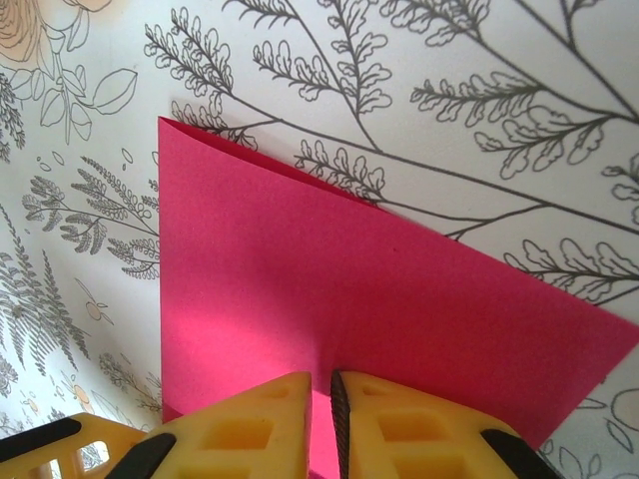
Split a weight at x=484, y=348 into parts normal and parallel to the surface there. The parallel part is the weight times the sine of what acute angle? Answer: 3°
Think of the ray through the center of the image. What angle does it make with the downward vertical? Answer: 38°
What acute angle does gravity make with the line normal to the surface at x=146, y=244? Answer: 0°
